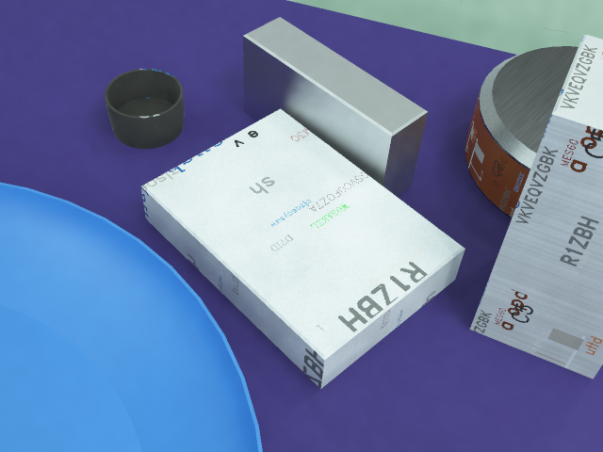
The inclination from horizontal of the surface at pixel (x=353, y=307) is 0°.
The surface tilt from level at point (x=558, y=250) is 90°.
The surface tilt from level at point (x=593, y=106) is 0°.
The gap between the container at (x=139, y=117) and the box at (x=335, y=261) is 28 millimeters.
